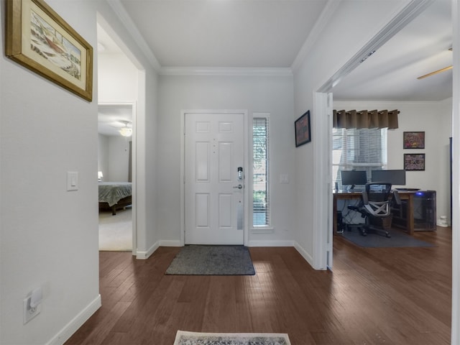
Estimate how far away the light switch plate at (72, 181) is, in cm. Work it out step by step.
Edges: (72, 171), (72, 190)
Physical span ~ 13.6 cm
Apparent span = 190 - 171 = 19 px
Focal length ~ 190 px
Depth = focal length * physical span / apparent span = 190 * 13.6 / 19 = 136.0 cm
